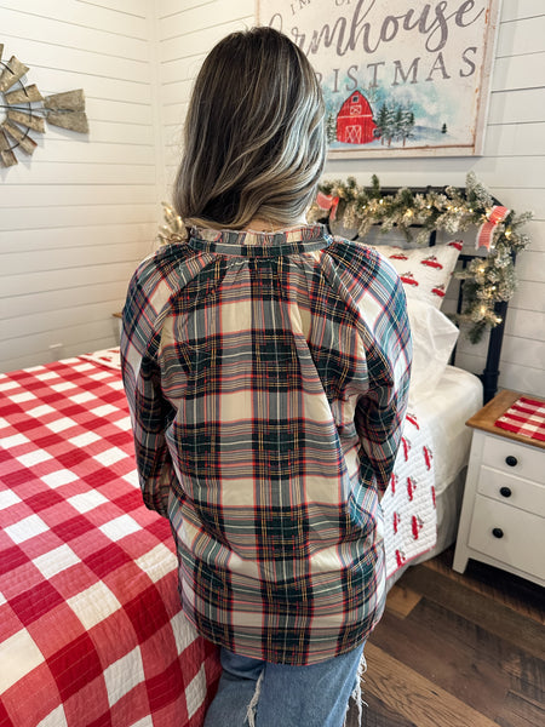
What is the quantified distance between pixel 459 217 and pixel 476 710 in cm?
167

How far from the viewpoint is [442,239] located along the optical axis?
7.36ft

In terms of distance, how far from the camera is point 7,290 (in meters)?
2.75

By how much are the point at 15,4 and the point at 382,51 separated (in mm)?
1850

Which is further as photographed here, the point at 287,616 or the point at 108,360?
the point at 108,360

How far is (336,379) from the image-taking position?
0.78 meters

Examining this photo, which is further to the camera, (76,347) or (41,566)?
(76,347)

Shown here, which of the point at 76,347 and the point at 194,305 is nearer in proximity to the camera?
the point at 194,305

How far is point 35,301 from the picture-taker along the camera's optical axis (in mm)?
2879

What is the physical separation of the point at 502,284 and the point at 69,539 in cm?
170

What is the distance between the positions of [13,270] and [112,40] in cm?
148

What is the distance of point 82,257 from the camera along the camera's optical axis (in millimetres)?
3049

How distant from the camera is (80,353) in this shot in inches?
124

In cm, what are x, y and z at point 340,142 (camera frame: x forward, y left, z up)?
(239, -32, 105)

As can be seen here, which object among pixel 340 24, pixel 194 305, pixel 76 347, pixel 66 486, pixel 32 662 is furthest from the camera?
pixel 76 347

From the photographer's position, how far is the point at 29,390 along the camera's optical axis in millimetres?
2045

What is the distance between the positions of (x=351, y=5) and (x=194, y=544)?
7.67 feet

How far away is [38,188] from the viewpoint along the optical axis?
277 centimetres

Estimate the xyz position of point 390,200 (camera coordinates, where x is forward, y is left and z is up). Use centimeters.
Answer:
(217, -51, 70)

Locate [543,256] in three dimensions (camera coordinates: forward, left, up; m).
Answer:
(1.95, -1.05, 0.41)

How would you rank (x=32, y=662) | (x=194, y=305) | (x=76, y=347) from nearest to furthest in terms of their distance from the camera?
1. (x=194, y=305)
2. (x=32, y=662)
3. (x=76, y=347)

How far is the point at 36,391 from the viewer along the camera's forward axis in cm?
204

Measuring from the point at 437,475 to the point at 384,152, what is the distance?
1.41 meters
